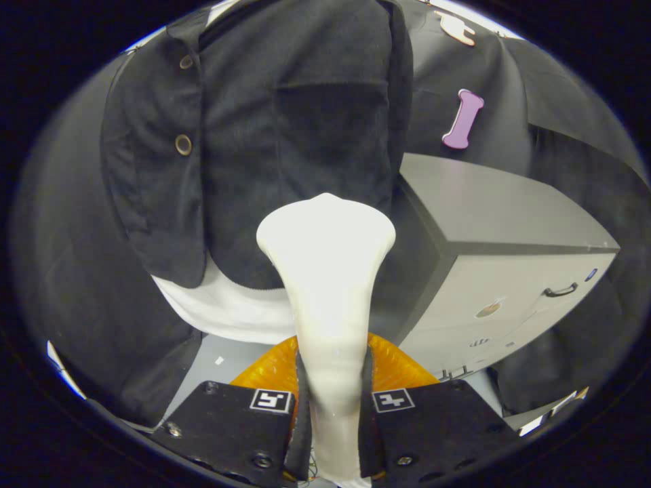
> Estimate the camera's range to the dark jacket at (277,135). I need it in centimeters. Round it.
16 cm
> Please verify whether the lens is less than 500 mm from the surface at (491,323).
yes
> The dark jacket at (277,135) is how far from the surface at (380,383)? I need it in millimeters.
206 mm
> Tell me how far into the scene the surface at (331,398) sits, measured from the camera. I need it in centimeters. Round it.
8 cm
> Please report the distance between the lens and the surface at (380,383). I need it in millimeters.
76 mm
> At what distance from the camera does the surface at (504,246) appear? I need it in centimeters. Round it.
14 cm
